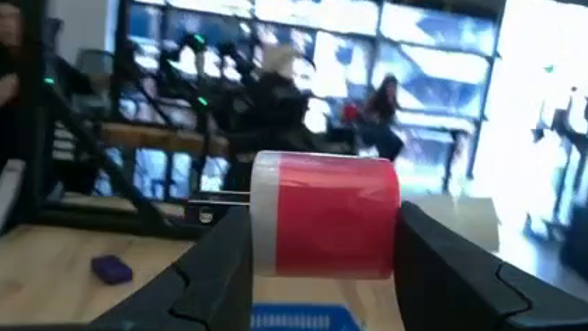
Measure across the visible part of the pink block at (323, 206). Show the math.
Real size ≈ 2.9 cm
Edges: (321, 276), (326, 154)
Size in the image = √((326 - 321)² + (276 - 154)²) = 122 px
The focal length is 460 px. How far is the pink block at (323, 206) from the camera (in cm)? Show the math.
Depth = focal length · real size / size in the image = 460 · 2.9 / 122 = 10.9 cm
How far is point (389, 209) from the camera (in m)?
0.105
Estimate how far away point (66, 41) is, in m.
3.423
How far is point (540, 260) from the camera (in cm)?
343.1
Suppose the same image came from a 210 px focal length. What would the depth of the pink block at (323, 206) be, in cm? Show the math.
Depth = focal length · real size / size in the image = 210 · 2.9 / 122 = 5.0 cm
